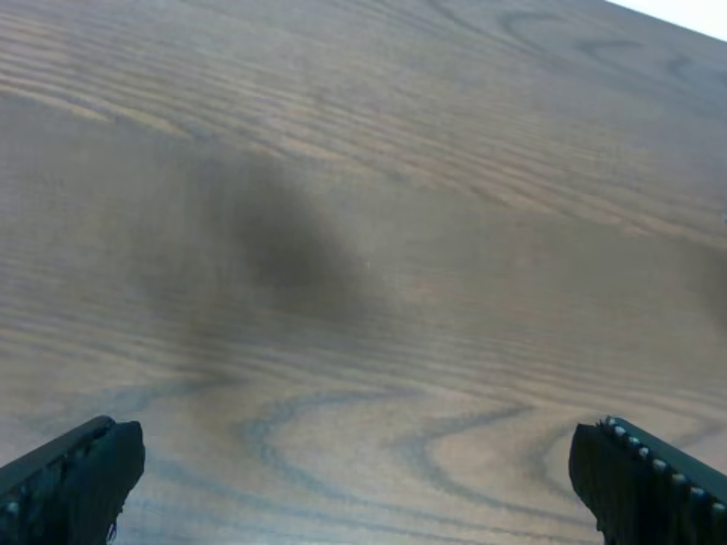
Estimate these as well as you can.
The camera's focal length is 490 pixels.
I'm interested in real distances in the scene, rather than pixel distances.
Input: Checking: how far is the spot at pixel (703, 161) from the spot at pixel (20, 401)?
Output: It comes to 68.2 centimeters.
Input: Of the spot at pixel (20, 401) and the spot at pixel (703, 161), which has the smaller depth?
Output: Closer: the spot at pixel (20, 401)
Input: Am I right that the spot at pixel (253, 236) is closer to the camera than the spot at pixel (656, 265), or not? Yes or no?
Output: Yes.
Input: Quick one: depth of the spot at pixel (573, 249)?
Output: 45.3 centimeters from the camera.
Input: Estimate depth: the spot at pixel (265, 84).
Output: The depth is 42.5 centimeters.
